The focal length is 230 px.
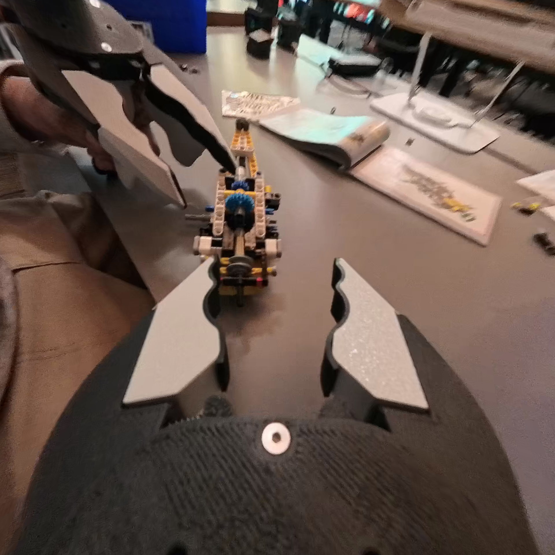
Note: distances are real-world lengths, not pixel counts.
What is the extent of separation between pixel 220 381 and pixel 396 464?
0.163 ft

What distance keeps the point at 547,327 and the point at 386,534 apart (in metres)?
0.283

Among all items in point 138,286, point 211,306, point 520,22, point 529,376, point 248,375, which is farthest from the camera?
point 520,22

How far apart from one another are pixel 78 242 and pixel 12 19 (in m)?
0.173

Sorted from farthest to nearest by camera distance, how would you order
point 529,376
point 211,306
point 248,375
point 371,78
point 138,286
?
point 371,78 > point 138,286 > point 529,376 > point 248,375 > point 211,306

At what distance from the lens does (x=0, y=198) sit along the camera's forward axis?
111.0 cm

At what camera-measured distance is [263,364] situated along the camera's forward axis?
16.2 cm

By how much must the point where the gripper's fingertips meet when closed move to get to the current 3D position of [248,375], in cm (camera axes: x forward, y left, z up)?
(0.5, 1.9, -8.1)

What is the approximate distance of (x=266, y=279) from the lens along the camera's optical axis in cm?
16.7

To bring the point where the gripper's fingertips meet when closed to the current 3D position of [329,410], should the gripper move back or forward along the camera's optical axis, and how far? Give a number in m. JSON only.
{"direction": "back", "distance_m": 0.095}

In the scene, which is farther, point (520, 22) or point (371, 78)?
point (371, 78)

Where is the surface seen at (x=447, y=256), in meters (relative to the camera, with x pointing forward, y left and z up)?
(0.248, -0.181, 0.022)

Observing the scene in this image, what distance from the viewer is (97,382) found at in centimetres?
6.4

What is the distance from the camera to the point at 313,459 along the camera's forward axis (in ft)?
0.153

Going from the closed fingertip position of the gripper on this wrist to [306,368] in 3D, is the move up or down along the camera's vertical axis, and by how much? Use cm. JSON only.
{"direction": "down", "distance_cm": 7.9}

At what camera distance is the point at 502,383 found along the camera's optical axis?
17.5cm

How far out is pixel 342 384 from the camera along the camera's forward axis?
70 millimetres

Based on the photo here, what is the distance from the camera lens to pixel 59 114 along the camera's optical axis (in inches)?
7.18

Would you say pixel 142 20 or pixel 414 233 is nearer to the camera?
pixel 414 233

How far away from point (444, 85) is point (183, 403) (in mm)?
2337

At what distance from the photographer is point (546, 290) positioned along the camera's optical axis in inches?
9.30

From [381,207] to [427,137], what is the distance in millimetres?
264

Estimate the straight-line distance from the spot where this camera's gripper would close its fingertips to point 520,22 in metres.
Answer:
0.474

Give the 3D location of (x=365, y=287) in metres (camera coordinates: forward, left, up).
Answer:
(0.103, -0.039, -0.004)

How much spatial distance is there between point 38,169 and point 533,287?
3.437 feet

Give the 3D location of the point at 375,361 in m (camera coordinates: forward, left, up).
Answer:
(0.071, -0.030, -0.026)

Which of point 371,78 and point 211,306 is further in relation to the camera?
point 371,78
